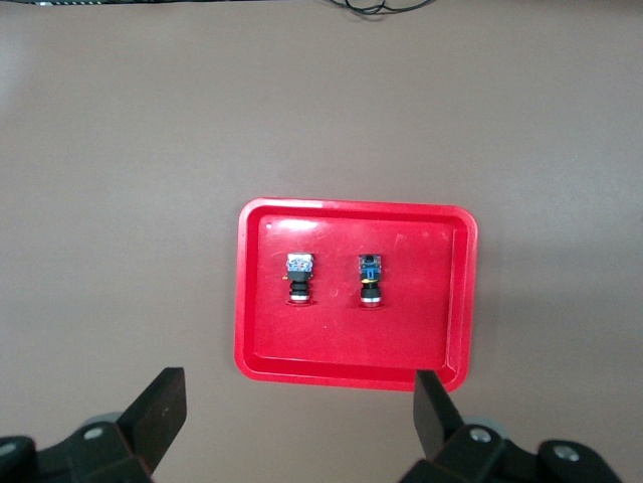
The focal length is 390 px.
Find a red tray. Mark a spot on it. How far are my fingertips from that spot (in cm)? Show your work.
Where the fingertips would meet: pixel (300, 393), depth ≈ 16.4 cm
Red tray: pixel (332, 341), depth ≈ 58.4 cm
Ahead = object depth - fingertip depth = 58.4 - 16.4 = 42.0 cm
Right of the fingertips ≈ 2.1 cm
Down from the fingertips ≈ 8.1 cm
Total distance = sqrt(ahead^2 + right^2 + down^2) = sqrt(42.0^2 + 2.1^2 + 8.1^2) = 42.8 cm
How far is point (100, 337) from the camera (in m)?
0.60
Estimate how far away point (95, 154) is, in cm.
58.8
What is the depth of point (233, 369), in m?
0.59
